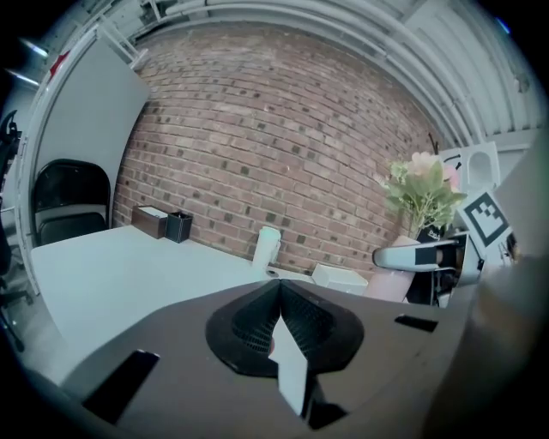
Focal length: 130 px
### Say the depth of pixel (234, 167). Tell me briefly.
Close to 21.8 in.

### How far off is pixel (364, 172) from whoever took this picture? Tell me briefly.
Around 24.0 in.

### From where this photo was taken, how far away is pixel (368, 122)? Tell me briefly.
Approximately 22.5 in.

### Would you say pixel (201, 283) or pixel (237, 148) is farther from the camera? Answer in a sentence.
I think pixel (237, 148).

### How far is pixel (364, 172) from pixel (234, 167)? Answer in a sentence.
The distance is about 26.5 in.

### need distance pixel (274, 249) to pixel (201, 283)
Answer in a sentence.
It's about 11.9 in.

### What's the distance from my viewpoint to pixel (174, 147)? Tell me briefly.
Roughly 20.0 in.

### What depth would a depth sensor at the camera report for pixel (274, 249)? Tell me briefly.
20.8 in from the camera.

